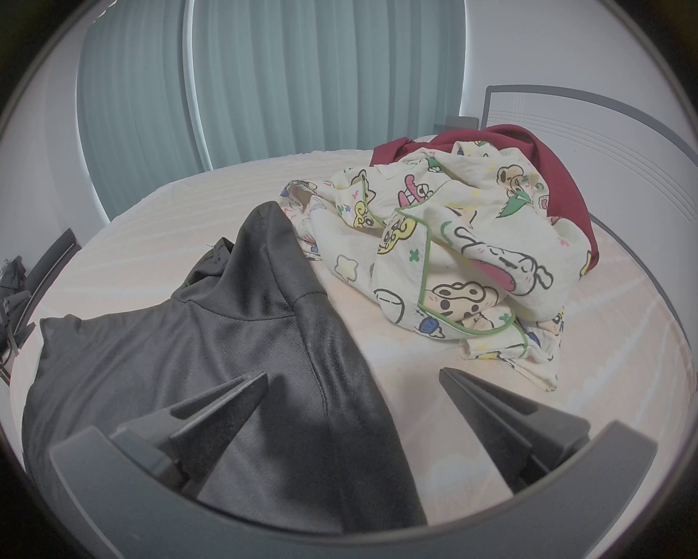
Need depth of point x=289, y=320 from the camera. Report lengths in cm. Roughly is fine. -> ~12 centimeters.
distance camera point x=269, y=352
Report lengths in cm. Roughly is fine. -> ~11 centimeters.
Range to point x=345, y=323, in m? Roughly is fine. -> ~0.13 meters.
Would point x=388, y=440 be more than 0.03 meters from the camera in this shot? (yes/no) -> Yes.
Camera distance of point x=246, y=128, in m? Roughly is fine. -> ~0.93 meters.
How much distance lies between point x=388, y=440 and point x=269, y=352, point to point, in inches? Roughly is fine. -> ~3 inches.
